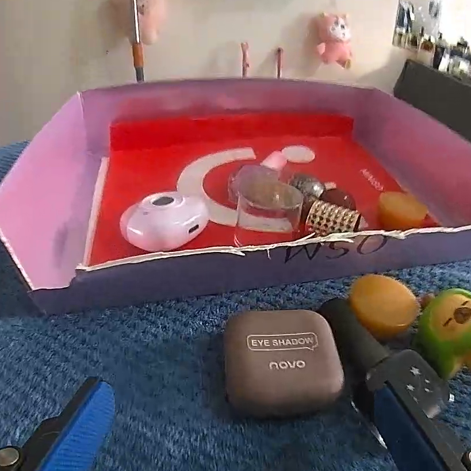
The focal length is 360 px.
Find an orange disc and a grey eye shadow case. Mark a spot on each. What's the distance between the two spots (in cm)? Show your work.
Orange disc: at (401, 210), depth ~ 22.9 cm
Grey eye shadow case: at (282, 370), depth ~ 13.6 cm
Gap in the image plane ~ 13.0 cm
Depth gap = 22.9 - 13.6 = 9.3 cm
Straight-line distance = sqrt(gap in the image plane**2 + depth gap**2) = sqrt(13.0**2 + 9.3**2) = 16.0 cm
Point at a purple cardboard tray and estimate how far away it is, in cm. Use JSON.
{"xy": [61, 172], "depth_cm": 22.3}
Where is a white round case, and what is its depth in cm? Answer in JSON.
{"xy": [164, 221], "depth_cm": 19.1}
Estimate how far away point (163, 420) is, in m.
0.135
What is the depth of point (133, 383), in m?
0.146
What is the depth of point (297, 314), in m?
0.158
